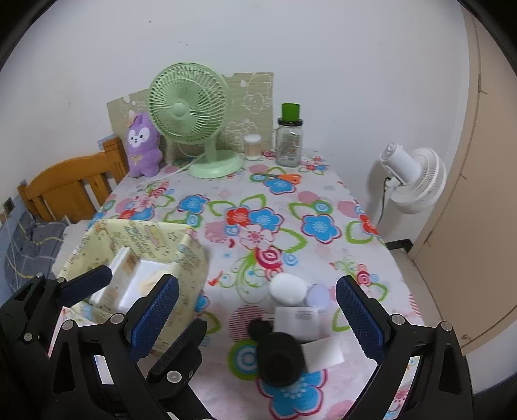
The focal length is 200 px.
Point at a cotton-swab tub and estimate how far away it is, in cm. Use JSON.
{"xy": [252, 147], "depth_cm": 59.9}
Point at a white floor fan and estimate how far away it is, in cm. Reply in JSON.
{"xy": [410, 174], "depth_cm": 55.3}
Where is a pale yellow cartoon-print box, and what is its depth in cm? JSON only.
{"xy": [142, 236], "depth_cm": 27.1}
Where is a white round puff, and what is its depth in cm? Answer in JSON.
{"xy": [287, 287], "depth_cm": 26.7}
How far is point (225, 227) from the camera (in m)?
0.388
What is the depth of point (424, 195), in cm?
49.6
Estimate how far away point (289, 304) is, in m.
0.254
